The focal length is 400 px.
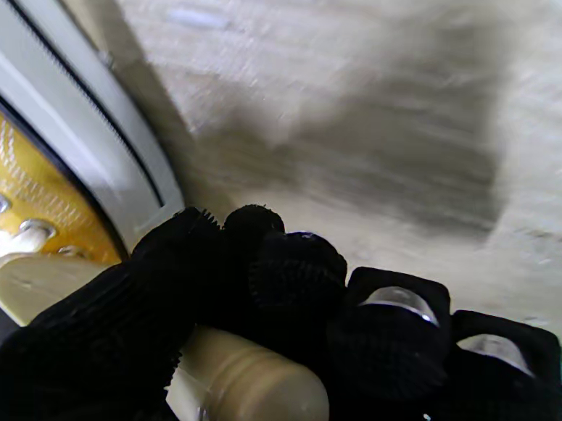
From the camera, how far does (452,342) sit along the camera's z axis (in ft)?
0.238

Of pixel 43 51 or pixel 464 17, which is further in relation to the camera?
pixel 43 51

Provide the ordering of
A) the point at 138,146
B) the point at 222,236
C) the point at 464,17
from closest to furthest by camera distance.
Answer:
the point at 464,17, the point at 222,236, the point at 138,146

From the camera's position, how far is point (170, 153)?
0.461 ft

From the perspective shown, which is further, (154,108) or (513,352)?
(154,108)

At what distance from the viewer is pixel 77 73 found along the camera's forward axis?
0.331 feet

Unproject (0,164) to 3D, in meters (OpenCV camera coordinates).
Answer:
(-0.071, -0.012, 0.096)

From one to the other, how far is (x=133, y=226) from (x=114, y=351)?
0.236 ft

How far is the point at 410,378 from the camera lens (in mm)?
63

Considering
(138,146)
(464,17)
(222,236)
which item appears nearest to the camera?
(464,17)

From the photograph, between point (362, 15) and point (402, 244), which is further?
point (402, 244)

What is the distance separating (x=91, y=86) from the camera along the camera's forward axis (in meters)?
0.105

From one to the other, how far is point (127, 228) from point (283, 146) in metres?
0.058

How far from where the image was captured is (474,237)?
114mm

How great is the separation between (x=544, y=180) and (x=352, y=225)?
0.057 meters

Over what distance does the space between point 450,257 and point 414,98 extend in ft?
0.200

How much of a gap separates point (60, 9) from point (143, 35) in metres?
0.021

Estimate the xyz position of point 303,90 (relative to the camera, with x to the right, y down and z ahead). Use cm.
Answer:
(0.5, -2.8, 9.5)

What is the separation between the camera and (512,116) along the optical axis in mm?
81

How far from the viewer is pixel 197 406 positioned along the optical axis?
7.2 centimetres

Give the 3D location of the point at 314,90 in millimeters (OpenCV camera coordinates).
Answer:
(7, -28, 94)

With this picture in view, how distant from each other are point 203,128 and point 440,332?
0.287 ft

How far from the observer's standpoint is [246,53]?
0.304 feet
